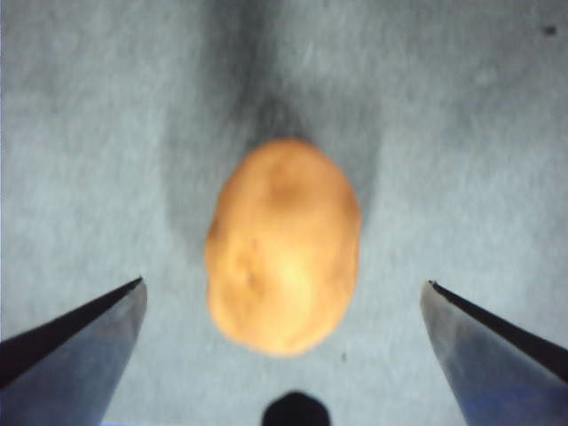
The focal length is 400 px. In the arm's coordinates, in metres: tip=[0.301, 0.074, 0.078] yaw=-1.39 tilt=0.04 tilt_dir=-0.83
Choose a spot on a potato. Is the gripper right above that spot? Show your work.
Potato: at (284, 257)
Where the gripper would land: (289, 278)
Error right in the picture ≈ -0.002 m
Error up in the picture ≈ 0.007 m
Picture right, in the arm's axes = (cos(yaw), sin(yaw)) = (cos(-1.39), sin(-1.39)) = (0.180, -0.984)
Picture up, in the arm's axes = (-sin(yaw), cos(yaw)) = (0.984, 0.180)
Move = error right × picture right + error up × picture up = -0.002 × (0.180, -0.984) + 0.007 × (0.984, 0.180) = (0.007, 0.003) m
Goal = tip + move = (0.301, 0.074) + (0.007, 0.003) = (0.308, 0.077) m
Length of the move = √(0.007² + 0.003²) = 0.008 m
Lined up (within 0.02 m)? 0.008 < 0.02, so yes
